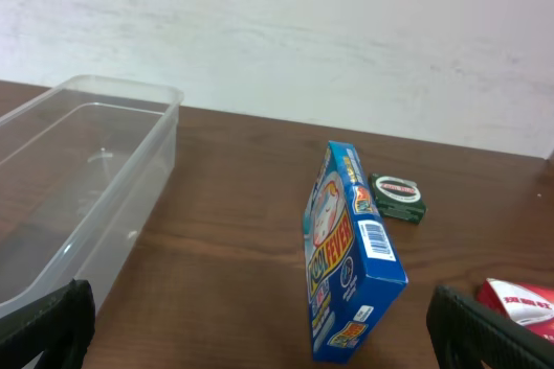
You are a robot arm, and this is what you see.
**sideways offset the container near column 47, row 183 vs gripper
Measure in inches. Number only. Use signs: + is right.**
-8.8

**how much further forward from the gripper tips to the container
Measure in inches. Number only.**
9.8

**How far away is the blue box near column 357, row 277 from the hand's fingertips (inches)? Number only.**
5.2

